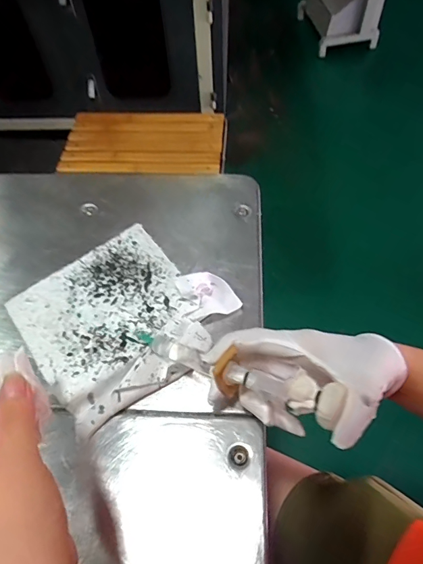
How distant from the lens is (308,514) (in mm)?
484

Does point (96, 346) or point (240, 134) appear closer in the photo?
point (96, 346)

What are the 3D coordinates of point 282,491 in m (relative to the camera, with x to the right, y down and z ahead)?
(0.091, 0.270, 0.520)

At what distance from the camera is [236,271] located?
0.440 m

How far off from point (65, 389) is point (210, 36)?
1.323m

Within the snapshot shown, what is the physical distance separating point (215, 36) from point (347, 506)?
4.556 ft

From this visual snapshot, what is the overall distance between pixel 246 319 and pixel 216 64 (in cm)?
128.6

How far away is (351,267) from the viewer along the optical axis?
1513 millimetres

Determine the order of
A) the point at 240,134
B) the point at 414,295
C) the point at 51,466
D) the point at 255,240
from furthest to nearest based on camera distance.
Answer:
the point at 240,134 → the point at 414,295 → the point at 255,240 → the point at 51,466

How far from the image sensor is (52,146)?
5.732 feet

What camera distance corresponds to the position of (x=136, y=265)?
423 mm

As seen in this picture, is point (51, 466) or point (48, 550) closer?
point (48, 550)

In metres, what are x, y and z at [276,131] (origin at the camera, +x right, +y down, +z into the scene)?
(0.303, -0.699, 1.951)

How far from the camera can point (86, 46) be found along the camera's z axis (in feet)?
4.440

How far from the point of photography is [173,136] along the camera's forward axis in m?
0.943

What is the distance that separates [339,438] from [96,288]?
262 millimetres

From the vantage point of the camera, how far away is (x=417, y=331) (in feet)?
4.705

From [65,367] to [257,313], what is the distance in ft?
0.612

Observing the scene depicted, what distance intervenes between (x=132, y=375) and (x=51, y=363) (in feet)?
0.251

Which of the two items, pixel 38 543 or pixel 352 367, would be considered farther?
pixel 352 367

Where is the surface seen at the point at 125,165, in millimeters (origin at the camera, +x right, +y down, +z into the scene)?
(-191, -256, 923)

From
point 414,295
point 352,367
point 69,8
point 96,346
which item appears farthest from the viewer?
point 414,295

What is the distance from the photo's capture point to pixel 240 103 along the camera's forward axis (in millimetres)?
1882
